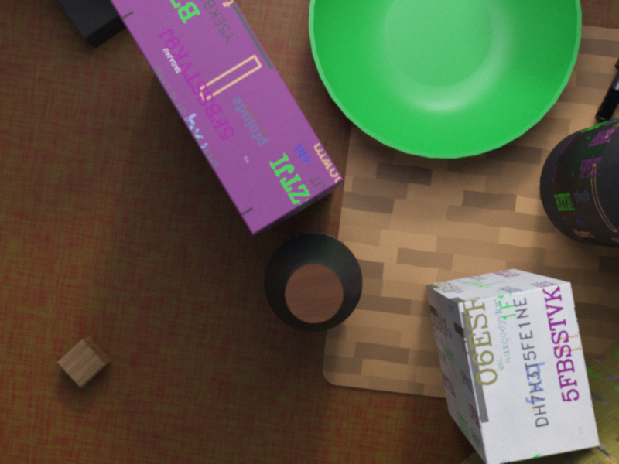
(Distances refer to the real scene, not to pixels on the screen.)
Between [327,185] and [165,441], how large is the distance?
11.99 inches

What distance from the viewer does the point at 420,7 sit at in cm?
75.1

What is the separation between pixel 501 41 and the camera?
2.463 feet

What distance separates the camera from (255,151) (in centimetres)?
54.7

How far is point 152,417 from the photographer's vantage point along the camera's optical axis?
0.762m

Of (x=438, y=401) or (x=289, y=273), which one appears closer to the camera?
(x=289, y=273)

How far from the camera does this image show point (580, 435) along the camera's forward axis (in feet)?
1.948

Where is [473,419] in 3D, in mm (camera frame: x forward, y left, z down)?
(622, -100, 114)

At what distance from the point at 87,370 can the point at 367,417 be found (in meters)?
0.209

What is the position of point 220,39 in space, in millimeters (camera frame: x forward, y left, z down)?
(546, 48, -103)

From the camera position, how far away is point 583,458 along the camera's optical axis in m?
0.606

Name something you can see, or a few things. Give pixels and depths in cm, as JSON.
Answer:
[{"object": "bottle", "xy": [312, 281], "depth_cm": 52.6}, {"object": "cube", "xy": [83, 361], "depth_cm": 73.6}]

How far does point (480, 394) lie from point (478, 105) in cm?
24.3

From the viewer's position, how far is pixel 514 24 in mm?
748

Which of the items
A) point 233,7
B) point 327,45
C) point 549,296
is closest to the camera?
point 233,7

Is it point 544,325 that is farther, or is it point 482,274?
point 482,274

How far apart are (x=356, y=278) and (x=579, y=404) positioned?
0.149 metres

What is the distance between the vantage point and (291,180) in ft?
1.794
